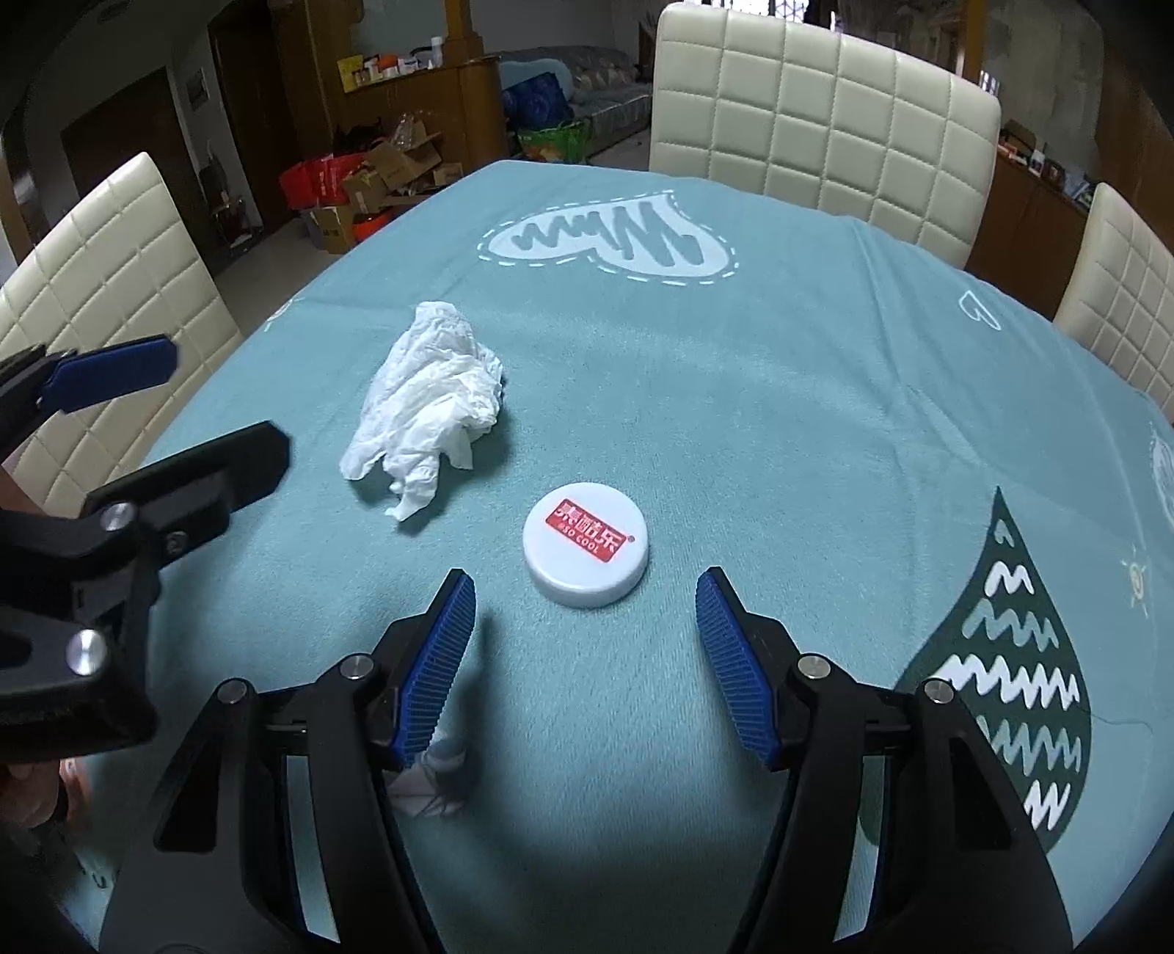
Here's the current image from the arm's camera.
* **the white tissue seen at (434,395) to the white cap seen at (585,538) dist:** 7 centimeters.
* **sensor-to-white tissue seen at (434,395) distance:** 15 centimeters.
